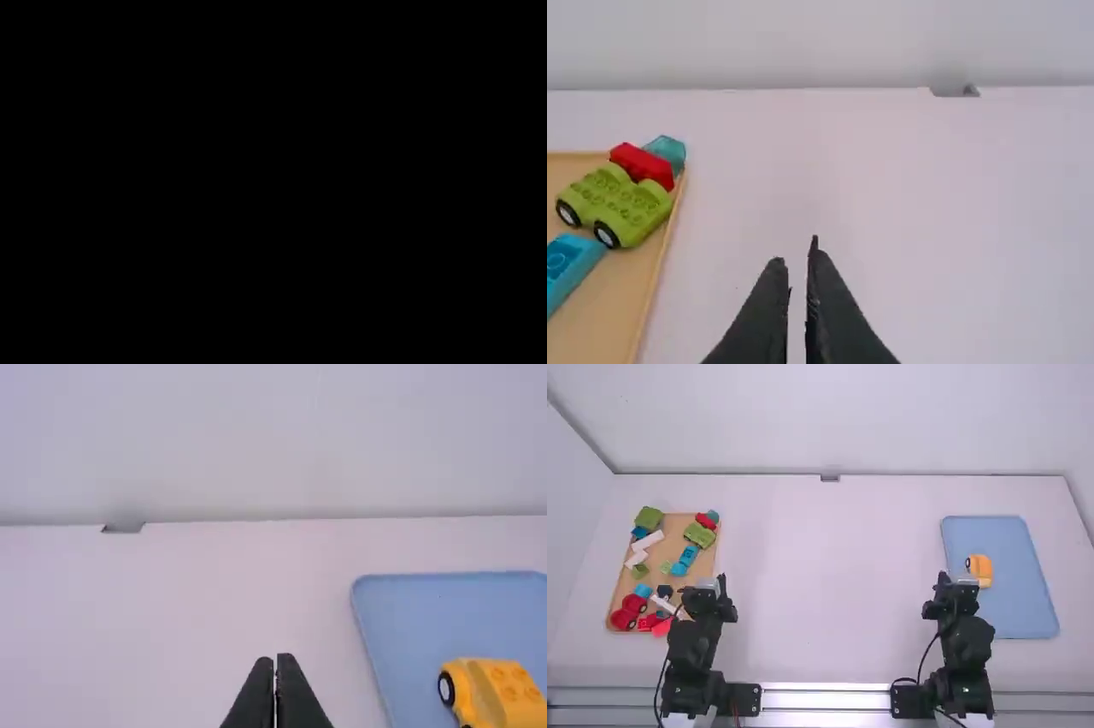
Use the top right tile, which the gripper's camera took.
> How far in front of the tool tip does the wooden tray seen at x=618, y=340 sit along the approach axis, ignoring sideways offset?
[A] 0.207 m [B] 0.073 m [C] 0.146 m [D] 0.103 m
D
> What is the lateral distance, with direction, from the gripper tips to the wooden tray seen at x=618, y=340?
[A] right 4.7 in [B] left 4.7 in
B
